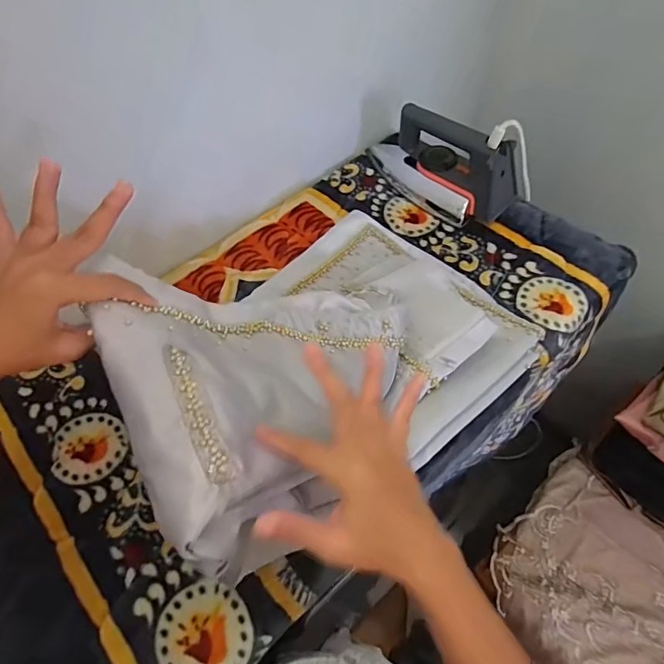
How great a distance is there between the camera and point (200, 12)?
766 millimetres

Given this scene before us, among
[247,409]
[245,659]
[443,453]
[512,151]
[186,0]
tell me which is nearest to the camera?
[247,409]

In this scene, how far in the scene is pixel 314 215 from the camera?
2.048 ft

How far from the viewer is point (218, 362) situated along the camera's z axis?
0.335 metres

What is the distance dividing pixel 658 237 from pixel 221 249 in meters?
0.762

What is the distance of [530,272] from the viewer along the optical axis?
55.1cm

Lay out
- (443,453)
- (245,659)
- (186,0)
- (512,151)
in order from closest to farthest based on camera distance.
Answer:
(245,659) → (443,453) → (512,151) → (186,0)

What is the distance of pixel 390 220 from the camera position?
2.019ft

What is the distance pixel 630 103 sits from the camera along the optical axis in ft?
2.695

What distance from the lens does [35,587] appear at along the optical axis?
40.4 centimetres

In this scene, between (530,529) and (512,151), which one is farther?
(530,529)

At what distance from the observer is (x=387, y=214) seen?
623mm

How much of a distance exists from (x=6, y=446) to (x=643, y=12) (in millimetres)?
1168

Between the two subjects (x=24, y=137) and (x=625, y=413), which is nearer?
(x=24, y=137)

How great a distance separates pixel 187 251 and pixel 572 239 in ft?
1.697

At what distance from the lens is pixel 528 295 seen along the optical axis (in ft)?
1.748

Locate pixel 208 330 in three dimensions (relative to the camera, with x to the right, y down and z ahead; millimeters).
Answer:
(-103, -2, 372)

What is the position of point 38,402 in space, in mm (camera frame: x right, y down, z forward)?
(-321, 77, 490)

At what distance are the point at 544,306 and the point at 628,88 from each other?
58.8 cm

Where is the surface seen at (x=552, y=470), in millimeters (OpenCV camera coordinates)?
(431, 271, 877)

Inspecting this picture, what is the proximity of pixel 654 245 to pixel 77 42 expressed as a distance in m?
0.981

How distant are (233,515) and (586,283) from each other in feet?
1.583

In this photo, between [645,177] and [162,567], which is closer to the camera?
[162,567]
